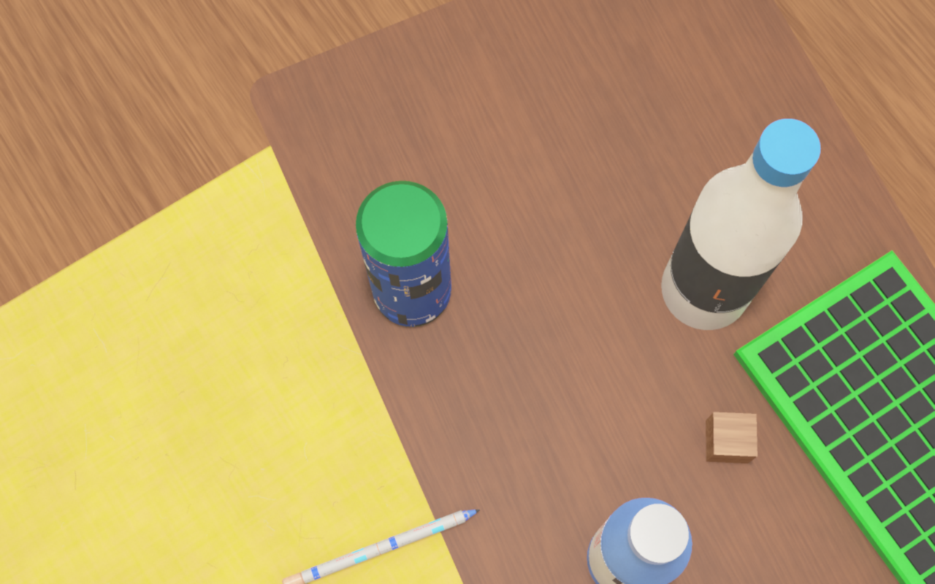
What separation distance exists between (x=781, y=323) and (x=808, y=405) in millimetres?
58

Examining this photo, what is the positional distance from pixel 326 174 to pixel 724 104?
287 millimetres

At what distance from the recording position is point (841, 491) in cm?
76.9

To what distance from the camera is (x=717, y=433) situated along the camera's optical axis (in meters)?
0.766

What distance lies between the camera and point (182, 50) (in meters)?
1.558

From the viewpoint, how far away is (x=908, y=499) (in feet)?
2.504

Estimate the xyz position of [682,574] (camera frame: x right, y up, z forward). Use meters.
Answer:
(0.136, -0.178, 0.767)

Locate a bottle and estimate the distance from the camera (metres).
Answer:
(640, 544), 0.627 metres

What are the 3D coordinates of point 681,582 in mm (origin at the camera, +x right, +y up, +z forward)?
(135, -183, 765)

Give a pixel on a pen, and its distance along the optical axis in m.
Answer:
(380,547), 0.765 m

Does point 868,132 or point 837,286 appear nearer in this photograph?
point 837,286

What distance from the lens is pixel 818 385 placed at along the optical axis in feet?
2.578

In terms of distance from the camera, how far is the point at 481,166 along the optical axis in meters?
0.852

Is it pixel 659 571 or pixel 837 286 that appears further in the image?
pixel 837 286

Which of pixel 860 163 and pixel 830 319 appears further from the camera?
pixel 860 163

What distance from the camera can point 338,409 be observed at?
800mm

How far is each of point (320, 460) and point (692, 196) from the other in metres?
0.312

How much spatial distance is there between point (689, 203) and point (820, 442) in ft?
0.608

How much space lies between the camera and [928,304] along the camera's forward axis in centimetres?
80.5
